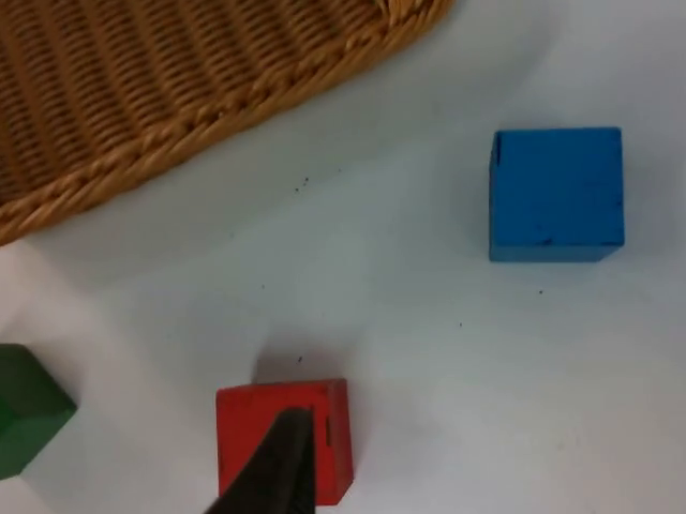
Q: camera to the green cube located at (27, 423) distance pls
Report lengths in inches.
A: Around 11.9 in.
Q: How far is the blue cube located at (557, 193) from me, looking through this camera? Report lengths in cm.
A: I'd say 26.1 cm.
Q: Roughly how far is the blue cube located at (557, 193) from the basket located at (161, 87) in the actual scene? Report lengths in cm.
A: roughly 20.6 cm
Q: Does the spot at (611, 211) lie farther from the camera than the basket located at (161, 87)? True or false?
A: False.
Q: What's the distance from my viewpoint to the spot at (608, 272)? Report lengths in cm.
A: I'd estimate 30.2 cm.
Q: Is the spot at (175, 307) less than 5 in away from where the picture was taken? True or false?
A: False.
